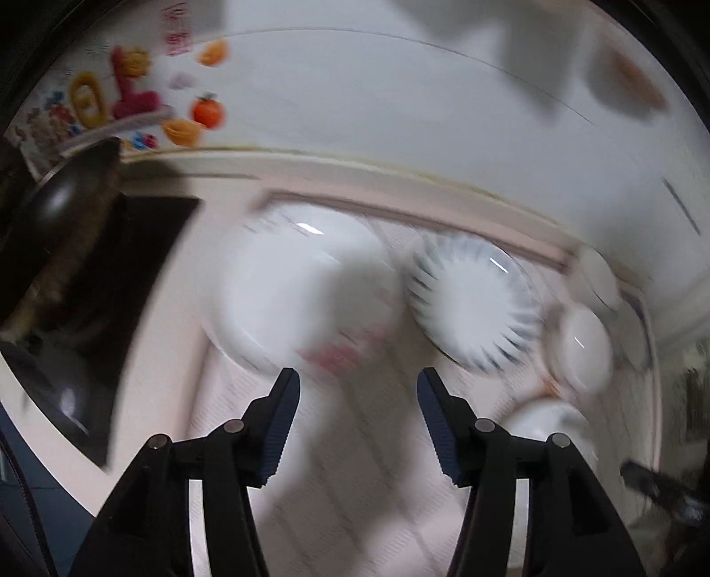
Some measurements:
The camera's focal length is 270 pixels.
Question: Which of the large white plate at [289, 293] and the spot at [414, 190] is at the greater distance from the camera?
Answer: The spot at [414, 190] is further away.

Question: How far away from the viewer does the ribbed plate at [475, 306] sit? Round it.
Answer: About 0.34 metres.

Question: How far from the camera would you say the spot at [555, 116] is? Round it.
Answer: Looks like 0.21 metres.

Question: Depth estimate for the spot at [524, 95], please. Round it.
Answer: About 0.20 metres from the camera.

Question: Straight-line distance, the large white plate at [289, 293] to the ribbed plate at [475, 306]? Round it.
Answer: My estimate is 0.24 metres.

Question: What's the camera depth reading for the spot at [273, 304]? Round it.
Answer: Around 0.32 metres.

